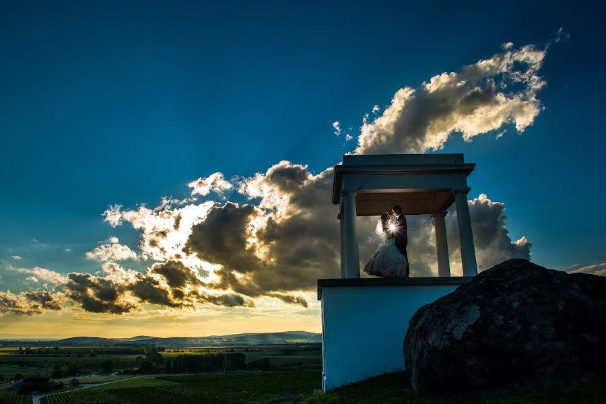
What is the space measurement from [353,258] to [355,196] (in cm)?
348

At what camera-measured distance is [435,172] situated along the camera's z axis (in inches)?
703

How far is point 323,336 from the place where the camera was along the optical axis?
14812 mm

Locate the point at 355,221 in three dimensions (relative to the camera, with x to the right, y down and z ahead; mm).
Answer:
(2311, 850, 17203)

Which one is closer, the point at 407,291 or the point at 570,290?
the point at 570,290

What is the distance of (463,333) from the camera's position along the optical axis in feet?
28.8

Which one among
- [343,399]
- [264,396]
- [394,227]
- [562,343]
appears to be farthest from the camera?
[264,396]

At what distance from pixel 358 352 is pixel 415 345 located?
4.46 m

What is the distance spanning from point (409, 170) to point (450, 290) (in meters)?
5.59

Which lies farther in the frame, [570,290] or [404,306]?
[404,306]

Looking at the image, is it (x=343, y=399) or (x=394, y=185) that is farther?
(x=394, y=185)

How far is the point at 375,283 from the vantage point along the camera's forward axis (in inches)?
580

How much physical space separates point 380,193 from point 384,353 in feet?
28.1

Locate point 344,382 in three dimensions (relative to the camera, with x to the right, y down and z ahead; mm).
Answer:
(1469, 6391, 13781)

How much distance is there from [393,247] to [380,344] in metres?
3.82

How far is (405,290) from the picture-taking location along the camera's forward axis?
1485 centimetres

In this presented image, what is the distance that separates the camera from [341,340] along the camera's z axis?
1420cm

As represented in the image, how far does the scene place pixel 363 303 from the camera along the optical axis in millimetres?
14641

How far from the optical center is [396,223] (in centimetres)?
1666

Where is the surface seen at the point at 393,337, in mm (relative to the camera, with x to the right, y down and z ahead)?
(3321, 4950, 14242)

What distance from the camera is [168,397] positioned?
75.9 metres

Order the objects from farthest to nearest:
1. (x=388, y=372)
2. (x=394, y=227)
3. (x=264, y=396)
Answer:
(x=264, y=396) → (x=394, y=227) → (x=388, y=372)

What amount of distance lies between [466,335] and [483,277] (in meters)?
1.90
